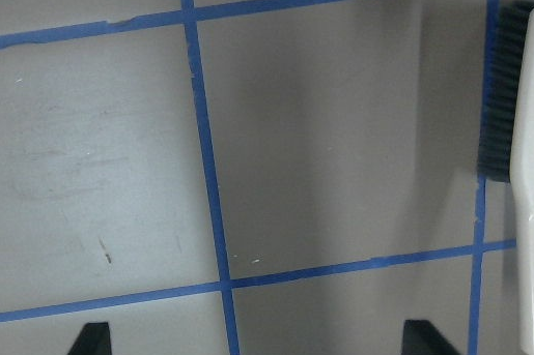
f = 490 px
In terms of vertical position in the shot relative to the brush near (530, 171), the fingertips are further down.
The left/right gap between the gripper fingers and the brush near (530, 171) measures 22 cm to the right.
